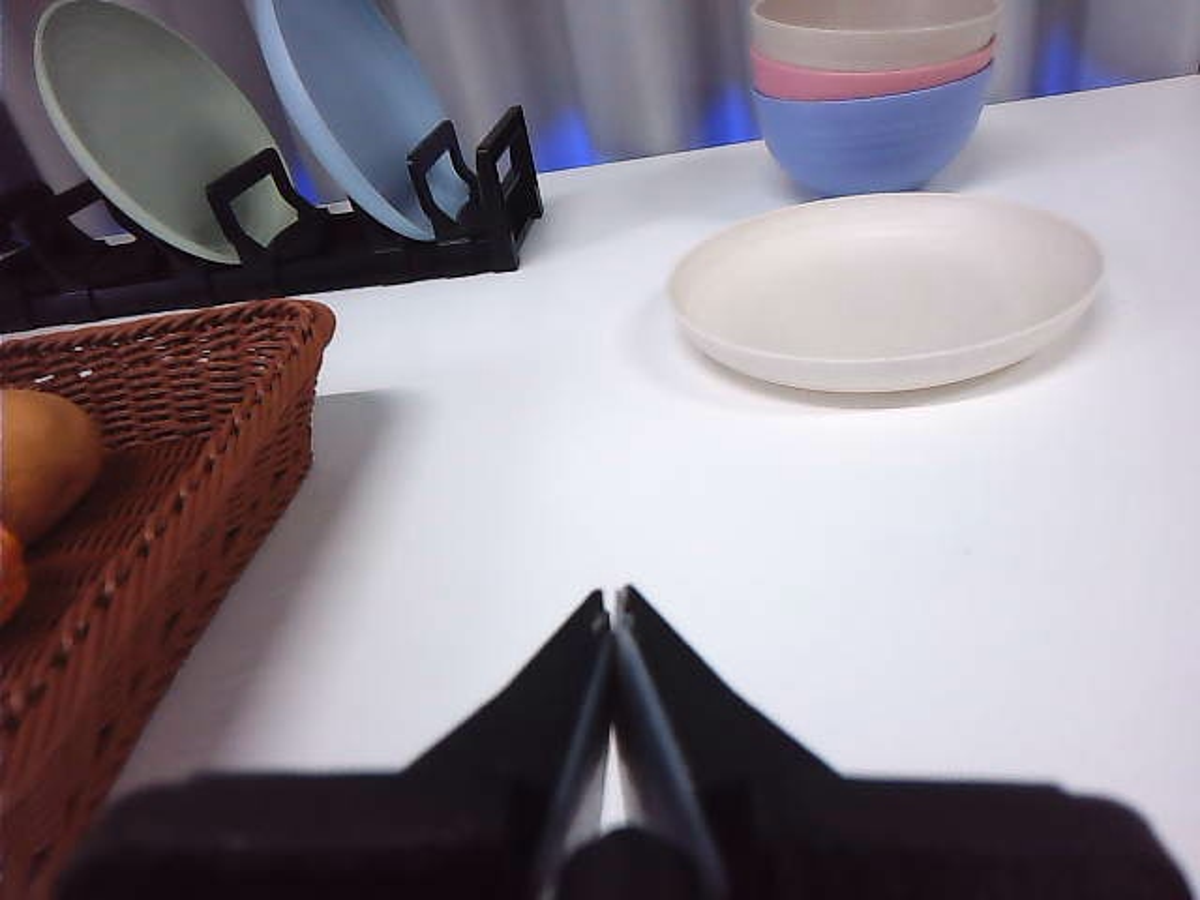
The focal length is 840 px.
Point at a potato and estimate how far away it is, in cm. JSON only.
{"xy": [38, 460], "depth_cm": 32.3}
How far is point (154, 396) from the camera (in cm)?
40.0
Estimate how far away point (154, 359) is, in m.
0.395
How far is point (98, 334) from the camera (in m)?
0.392
